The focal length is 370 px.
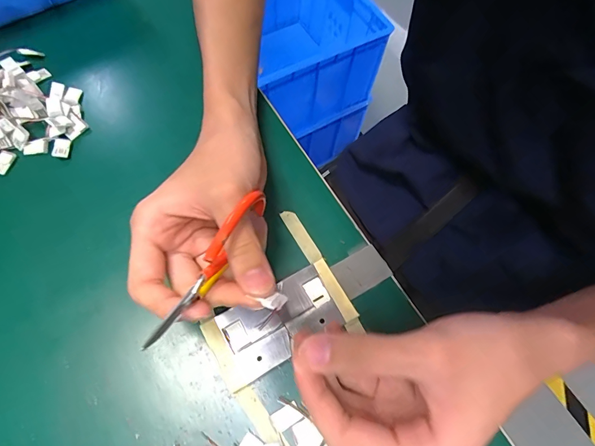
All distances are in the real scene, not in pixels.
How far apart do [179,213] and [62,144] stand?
17.5 cm

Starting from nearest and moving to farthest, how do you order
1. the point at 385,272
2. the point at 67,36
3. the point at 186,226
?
the point at 186,226, the point at 385,272, the point at 67,36

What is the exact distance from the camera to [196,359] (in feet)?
0.828

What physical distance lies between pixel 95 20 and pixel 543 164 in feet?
1.526

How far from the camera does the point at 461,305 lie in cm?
35.9

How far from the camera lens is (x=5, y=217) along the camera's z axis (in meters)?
0.315

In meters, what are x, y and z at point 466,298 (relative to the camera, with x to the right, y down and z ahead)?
(0.165, 0.074, 0.359)

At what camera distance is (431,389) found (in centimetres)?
16.7

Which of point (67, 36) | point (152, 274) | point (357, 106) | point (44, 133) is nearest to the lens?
point (152, 274)

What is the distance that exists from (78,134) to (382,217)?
321 mm

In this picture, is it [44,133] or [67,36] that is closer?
[44,133]

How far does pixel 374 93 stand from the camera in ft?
3.291

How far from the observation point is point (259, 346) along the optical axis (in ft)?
0.815

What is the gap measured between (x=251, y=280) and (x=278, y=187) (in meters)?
0.127

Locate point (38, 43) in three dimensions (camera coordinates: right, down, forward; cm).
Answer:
(-25.9, -17.9, 36.5)

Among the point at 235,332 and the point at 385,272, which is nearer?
the point at 235,332

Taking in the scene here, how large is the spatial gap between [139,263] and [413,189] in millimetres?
315

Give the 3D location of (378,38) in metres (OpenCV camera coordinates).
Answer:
(0.185, -0.421, 0.835)

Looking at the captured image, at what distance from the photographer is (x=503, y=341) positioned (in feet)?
0.579

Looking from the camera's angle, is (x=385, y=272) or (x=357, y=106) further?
(x=357, y=106)

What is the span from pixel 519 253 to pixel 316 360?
274 millimetres

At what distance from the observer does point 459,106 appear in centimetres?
34.8

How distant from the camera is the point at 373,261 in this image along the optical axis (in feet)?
0.949
